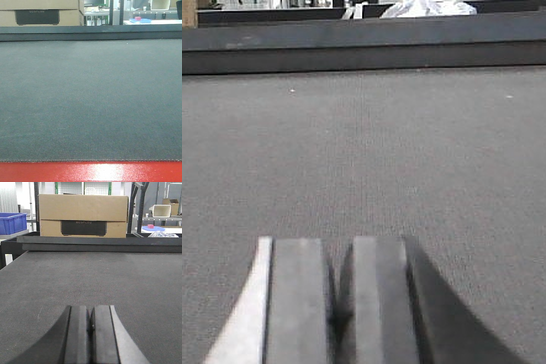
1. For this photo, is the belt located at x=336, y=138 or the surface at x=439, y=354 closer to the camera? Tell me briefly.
Going with the surface at x=439, y=354.
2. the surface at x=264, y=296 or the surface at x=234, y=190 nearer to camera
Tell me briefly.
the surface at x=264, y=296
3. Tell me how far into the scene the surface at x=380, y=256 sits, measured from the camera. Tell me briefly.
Roughly 0.109 meters.
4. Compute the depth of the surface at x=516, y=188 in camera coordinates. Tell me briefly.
Roughly 0.554 meters.
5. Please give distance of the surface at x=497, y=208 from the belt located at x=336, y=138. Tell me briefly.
Somewhere around 0.224 meters.
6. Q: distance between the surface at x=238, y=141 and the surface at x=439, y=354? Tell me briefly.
Roughly 0.627 meters.
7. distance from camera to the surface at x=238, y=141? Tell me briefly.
0.690 meters, roughly.
